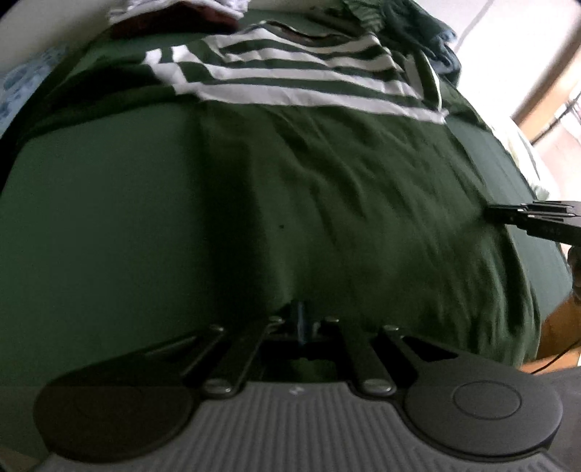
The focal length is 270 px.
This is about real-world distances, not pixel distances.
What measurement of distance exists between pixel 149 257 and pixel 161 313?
0.04 m

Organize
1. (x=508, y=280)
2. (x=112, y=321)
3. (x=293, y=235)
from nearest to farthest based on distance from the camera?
(x=112, y=321)
(x=293, y=235)
(x=508, y=280)

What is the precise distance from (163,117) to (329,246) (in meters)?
0.20

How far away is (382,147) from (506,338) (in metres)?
0.23

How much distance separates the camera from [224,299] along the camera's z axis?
16.1cm

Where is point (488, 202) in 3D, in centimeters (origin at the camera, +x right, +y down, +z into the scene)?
(23.8, -5.0, 27.9)

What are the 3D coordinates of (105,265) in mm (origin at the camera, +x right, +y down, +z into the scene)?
(-132, 16, 149)

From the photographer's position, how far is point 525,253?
0.27 meters

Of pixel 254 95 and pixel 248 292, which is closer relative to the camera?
pixel 248 292

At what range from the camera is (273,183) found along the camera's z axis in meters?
0.21

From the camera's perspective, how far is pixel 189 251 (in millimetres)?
171

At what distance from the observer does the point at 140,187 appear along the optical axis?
18.3cm

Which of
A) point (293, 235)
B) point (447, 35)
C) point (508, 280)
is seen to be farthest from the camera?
point (447, 35)

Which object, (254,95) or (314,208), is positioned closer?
(314,208)

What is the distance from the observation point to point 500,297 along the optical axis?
0.699 feet

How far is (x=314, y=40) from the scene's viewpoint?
387 mm

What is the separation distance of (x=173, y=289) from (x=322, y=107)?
0.24m

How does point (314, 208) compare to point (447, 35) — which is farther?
point (447, 35)

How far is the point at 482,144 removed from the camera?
37.5 cm

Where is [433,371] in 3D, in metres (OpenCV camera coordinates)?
(0.036, 0.035, 0.062)

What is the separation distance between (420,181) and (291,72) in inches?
8.20

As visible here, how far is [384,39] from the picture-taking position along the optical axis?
0.46 m

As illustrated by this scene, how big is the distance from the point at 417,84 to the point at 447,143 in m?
0.14
